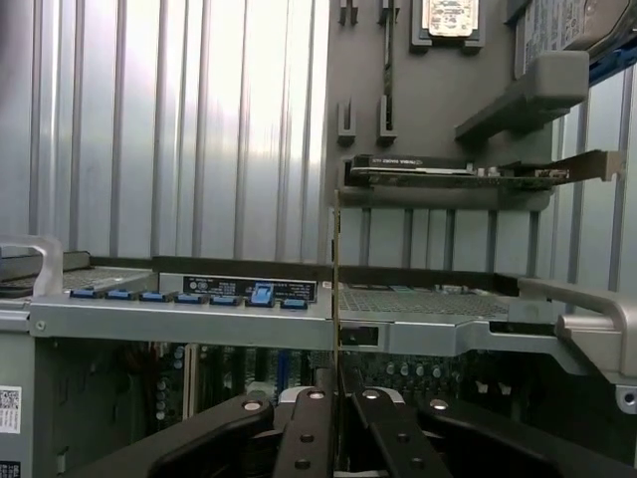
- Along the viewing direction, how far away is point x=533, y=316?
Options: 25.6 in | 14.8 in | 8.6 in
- 8.6 in
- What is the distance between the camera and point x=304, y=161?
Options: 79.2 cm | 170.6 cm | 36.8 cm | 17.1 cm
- 36.8 cm
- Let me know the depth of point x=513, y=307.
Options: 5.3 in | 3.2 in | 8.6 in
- 8.6 in
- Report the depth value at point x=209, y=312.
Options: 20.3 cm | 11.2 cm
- 20.3 cm
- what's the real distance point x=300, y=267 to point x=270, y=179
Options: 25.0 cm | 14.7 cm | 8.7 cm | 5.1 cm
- 8.7 cm
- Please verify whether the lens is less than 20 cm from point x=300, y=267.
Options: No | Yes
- No
